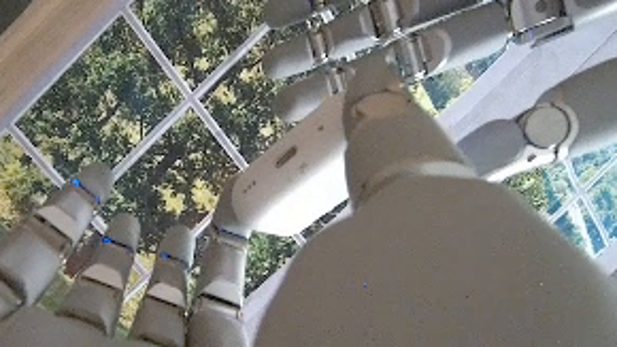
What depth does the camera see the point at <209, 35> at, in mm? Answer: That's 607mm.
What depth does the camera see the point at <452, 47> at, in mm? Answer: That's 213mm.
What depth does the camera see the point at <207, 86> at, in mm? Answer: That's 616mm.
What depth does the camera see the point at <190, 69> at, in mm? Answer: That's 605mm.
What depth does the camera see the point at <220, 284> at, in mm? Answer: That's 141mm.
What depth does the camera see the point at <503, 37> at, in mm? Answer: That's 214mm.
